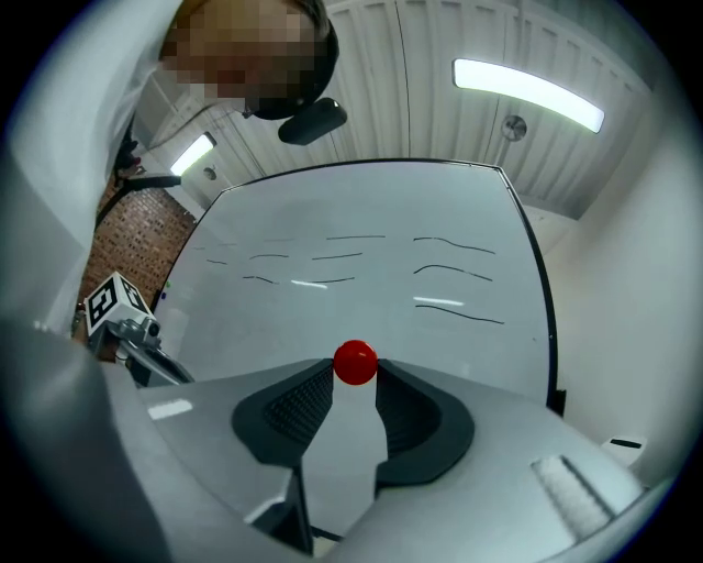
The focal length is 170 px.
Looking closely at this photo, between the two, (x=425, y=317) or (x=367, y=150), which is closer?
(x=425, y=317)

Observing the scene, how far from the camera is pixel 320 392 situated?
0.085 metres

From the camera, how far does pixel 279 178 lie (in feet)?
1.512

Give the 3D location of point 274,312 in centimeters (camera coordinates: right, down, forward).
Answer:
(-13.4, 5.9, 25.6)

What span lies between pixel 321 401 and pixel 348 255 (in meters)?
0.217

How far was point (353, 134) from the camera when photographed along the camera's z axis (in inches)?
45.90

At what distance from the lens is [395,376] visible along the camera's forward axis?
0.257 feet

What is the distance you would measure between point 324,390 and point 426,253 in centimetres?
22.4

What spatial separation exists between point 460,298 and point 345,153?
5.425 feet

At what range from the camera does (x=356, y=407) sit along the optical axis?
171mm

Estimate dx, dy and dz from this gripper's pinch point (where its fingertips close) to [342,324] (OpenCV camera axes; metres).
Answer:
(-0.011, 0.012, 0.117)

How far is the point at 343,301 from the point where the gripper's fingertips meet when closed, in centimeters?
13.3

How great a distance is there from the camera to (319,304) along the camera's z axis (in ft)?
0.806

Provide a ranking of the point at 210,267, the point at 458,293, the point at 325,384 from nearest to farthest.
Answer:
the point at 325,384
the point at 458,293
the point at 210,267

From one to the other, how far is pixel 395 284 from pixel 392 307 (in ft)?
0.112

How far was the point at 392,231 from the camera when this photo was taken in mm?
274

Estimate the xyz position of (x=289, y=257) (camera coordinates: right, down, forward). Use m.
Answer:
(-0.124, -0.037, 0.299)

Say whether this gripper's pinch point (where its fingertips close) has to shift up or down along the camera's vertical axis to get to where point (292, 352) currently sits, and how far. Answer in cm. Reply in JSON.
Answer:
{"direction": "down", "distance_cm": 5.6}

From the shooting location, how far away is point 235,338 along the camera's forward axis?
248 millimetres

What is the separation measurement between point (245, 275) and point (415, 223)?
1.123 ft

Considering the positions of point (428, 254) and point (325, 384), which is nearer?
point (325, 384)

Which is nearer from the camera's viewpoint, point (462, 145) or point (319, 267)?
point (319, 267)

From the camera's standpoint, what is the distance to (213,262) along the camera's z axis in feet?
1.163

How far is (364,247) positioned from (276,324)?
190 mm

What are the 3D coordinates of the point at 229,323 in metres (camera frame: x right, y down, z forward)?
(-0.237, 0.087, 0.263)

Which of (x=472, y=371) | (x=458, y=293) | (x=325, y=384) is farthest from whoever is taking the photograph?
(x=458, y=293)

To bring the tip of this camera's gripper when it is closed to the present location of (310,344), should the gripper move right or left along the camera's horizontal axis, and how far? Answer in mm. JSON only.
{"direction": "left", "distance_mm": 56}
